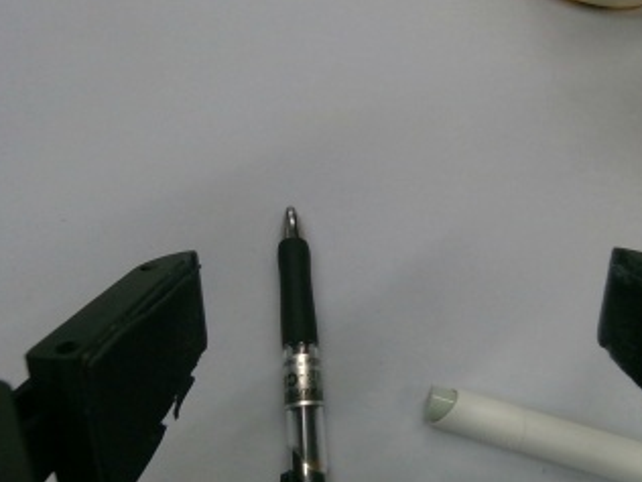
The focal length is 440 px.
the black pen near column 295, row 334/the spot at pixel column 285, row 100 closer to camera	The black pen near column 295, row 334.
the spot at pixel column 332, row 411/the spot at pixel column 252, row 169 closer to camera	The spot at pixel column 332, row 411.
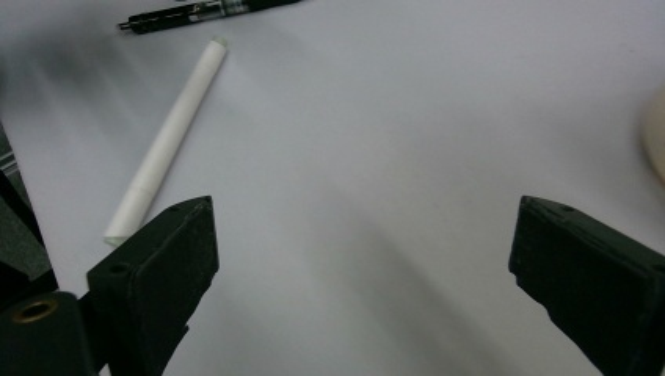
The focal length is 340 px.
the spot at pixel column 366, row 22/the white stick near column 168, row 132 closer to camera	The white stick near column 168, row 132.
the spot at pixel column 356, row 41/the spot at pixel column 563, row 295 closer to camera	The spot at pixel column 563, row 295.
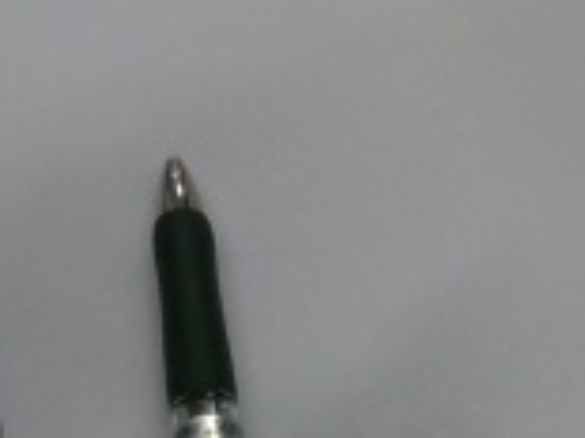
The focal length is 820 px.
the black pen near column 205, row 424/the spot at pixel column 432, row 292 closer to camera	The black pen near column 205, row 424.
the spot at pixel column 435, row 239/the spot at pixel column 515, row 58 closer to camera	The spot at pixel column 435, row 239.
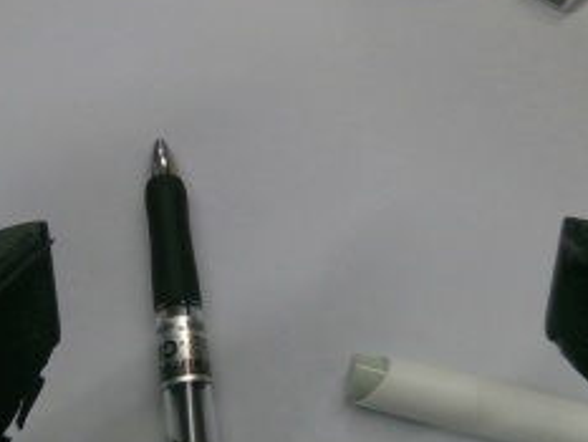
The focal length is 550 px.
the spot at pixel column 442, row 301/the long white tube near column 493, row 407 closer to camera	The long white tube near column 493, row 407.
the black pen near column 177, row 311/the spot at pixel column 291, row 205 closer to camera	The black pen near column 177, row 311.
